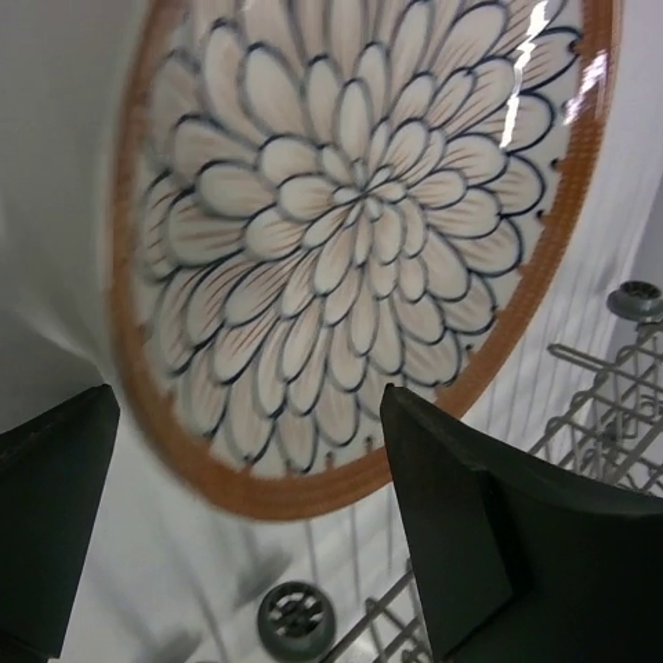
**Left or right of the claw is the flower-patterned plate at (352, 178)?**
right

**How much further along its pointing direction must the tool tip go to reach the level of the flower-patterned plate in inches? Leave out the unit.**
2.6

